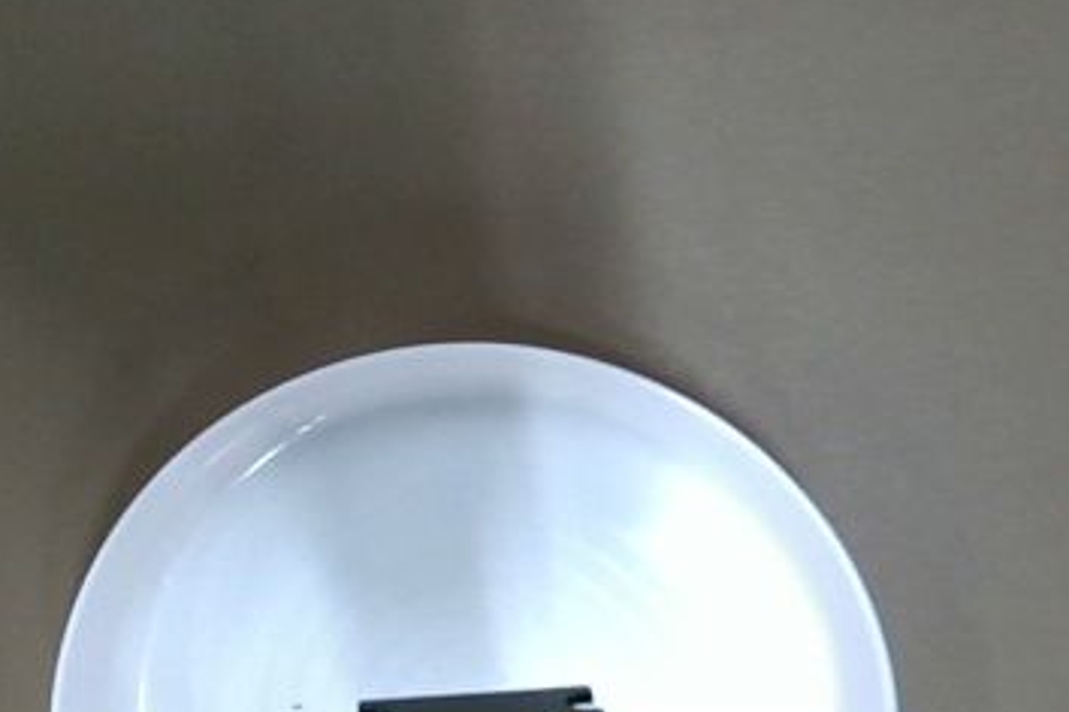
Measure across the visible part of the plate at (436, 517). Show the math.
Actual span ~ 17.9 cm
Edge pixels: (59, 664), (887, 650)
Apparent span = sqrt((887 - 59)**2 + (664 - 650)**2) = 828 px
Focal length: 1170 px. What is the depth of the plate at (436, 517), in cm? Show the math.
Distance = focal length * actual span / apparent span = 1170 * 17.9 / 828 = 25.3 cm
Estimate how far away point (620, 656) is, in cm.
26.7
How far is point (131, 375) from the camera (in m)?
0.257
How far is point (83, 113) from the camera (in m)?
0.247
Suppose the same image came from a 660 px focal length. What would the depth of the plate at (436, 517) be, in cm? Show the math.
Distance = focal length * actual span / apparent span = 660 * 17.9 / 828 = 14.3 cm
